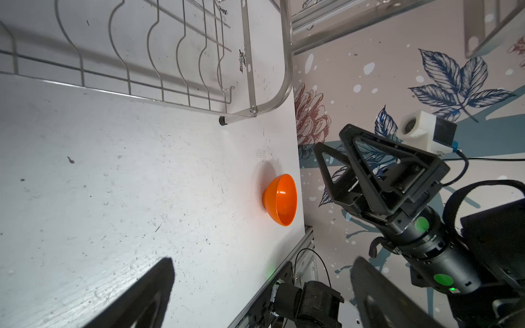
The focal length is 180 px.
Does the plain orange bowl near (x=283, y=193) sit left of your fingertips?
1. Yes
2. No
2. No
Is the dish rack near (x=165, y=52) a place that the plain orange bowl near (x=283, y=193) reaches by moving closer to the camera or farther from the camera?
1. closer
2. farther
1. closer
For the gripper to avoid the dish rack near (x=165, y=52), is the correct image-space direction down or up?
1. up
2. down
2. down
Left or right in the image: which way should the dish rack near (x=165, y=52) be moved to line up with the gripper?
1. right
2. left
1. right
To get to the plain orange bowl near (x=283, y=193), what vertical direction in the photo does the dish rack near (x=165, y=52) need to move in?
1. down
2. up
1. down
